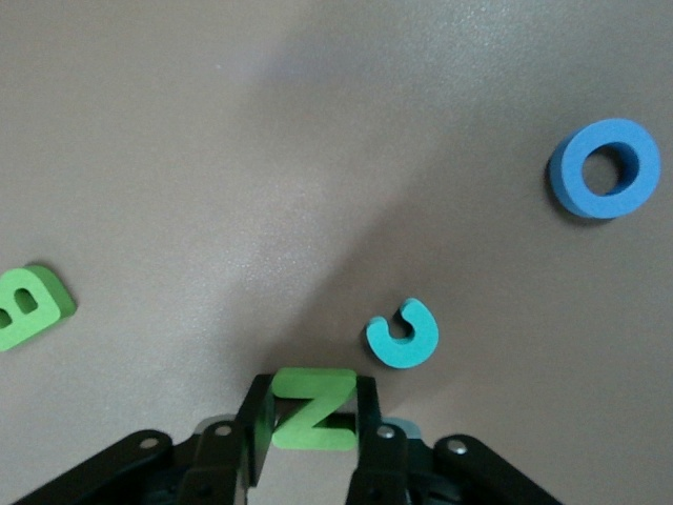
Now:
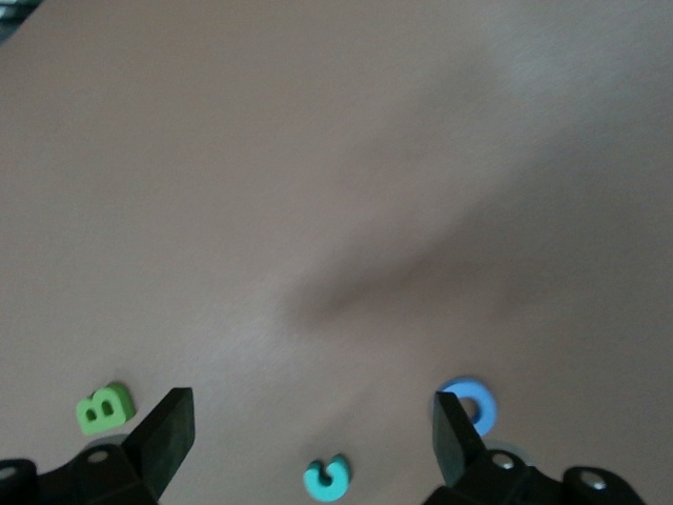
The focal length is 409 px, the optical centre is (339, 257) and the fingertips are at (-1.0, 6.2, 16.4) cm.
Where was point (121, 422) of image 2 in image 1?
[55, 319]
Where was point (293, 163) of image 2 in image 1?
out of view
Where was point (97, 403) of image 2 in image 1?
[6, 292]
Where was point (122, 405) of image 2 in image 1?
[50, 292]
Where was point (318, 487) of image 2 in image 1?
[392, 346]
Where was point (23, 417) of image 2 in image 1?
out of view
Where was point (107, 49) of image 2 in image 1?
out of view
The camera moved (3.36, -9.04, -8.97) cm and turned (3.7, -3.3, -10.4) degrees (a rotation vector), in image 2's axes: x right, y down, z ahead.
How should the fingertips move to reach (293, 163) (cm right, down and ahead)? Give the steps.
Match in image 1: out of view, so can't triangulate
Depth: about 23.4 cm
Right of the camera = (x - centre x) * depth / focal length = (293 - 339) * 23.4 / 409 = -2.6 cm
Down from the camera = (y - centre y) * depth / focal length = (163 - 257) * 23.4 / 409 = -5.4 cm
Offset = (right, down, depth) - fingertips = (-2.6, -5.4, 23.4) - (-1.0, 6.2, 16.4) = (-1.6, -11.6, 7.0) cm
Would the fingertips close on that exact spot? no
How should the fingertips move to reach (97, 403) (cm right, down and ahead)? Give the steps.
Match in image 1: (6, 292)
Lens distortion: small
With the camera's turn undone = (6, 292) rotated by (-3.7, 3.3, 10.4) degrees = (39, 260)
Parallax in y = 260 - 403 = -143 px
Pixels from centre = 260 - 257 = 3 px
Depth = (focal length * move down - pixels from centre * move ahead) / parallax = (409 * (-9.04) - 3 * (-8.97)) / (-143) = (-3697.36 - (-26.91)) / (-143) = -3670.45 / (-143) = 25.7 cm
Right of the camera: about -15.4 cm
Down from the camera: about 9.3 cm
Offset = (right, down, depth) - fingertips = (-15.4, 9.3, 25.7) - (-1.0, 6.2, 16.4) = (-14.4, 3.1, 9.3) cm
Would the fingertips close on that exact spot? no
